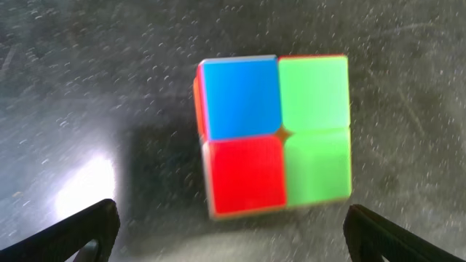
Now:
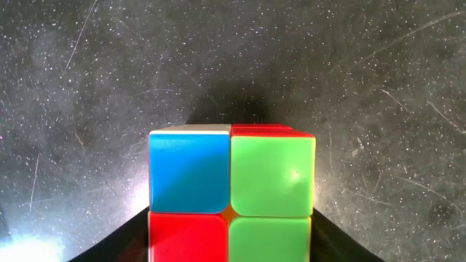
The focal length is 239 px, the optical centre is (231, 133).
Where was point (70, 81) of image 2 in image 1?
out of view
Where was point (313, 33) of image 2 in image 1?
[326, 4]
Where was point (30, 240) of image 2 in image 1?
out of view
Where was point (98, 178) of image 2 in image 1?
[88, 89]
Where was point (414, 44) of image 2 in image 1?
[398, 38]
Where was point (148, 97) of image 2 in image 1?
[164, 18]
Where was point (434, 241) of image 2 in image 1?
[381, 203]
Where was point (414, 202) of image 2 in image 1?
[374, 169]
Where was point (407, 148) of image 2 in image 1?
[377, 123]
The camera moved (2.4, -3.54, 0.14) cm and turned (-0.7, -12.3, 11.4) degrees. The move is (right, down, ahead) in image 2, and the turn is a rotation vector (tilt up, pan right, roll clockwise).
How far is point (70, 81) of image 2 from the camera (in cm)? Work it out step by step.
Match in image 1: out of view, so can't triangulate
Depth ~ 12.3 cm
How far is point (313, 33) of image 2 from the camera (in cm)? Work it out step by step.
Match in image 1: (326, 4)
Lens distortion: small
Corrected for the turn = (326, 4) rotated by (0.7, 12.3, -11.4) degrees = (360, -37)
Disparity in y = -37 - 33 = -70 px
Pixels from centre = -37 - 133 = -170 px
Depth = (focal length * move down - pixels from centre * move ahead) / disparity = (239 * (-3.54) - (-170) * 0.14) / (-70) = (-846.06 - (-23.8)) / (-70) = -822.26 / (-70) = 11.7 cm
